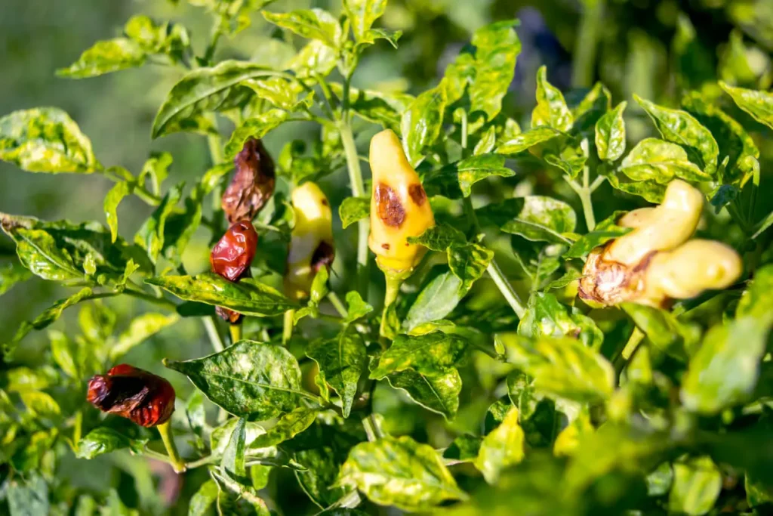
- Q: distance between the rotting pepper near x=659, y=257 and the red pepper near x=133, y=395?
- About 17.5 centimeters
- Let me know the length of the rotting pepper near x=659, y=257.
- About 4.4 centimeters
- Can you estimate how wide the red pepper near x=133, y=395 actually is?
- About 1.7 centimeters
